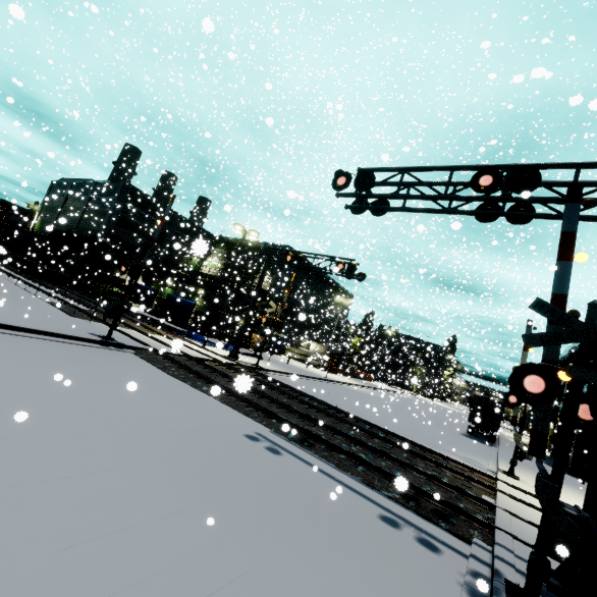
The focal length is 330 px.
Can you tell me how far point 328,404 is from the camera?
1786 centimetres

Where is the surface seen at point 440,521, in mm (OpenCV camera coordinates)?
(3446, 5407, 7918)

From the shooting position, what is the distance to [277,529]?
543cm

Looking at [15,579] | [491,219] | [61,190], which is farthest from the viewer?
[61,190]

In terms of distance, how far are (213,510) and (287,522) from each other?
1341 millimetres

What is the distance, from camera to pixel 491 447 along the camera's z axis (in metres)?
25.6

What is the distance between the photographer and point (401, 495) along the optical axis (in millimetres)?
8667

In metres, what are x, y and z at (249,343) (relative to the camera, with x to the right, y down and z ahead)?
(-5.78, 5.34, 38.13)

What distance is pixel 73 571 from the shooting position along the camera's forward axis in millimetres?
3462

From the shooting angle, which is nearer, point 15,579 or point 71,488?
point 15,579

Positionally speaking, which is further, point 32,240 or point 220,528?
point 32,240

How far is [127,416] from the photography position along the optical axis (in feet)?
26.1

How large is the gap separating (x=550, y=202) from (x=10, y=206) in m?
93.3

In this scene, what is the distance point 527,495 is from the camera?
12.6 meters

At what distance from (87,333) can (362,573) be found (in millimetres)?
14839

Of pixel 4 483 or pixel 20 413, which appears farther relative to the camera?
pixel 20 413

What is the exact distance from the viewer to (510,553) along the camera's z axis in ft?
22.4

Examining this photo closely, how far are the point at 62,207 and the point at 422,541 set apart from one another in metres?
61.5

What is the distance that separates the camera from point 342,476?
28.9 ft

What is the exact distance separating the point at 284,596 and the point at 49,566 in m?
2.68

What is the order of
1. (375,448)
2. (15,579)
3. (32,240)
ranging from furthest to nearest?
(32,240) > (375,448) > (15,579)

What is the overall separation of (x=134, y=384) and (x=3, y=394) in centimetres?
349

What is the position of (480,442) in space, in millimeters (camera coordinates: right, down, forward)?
(14700, 11686, 26385)
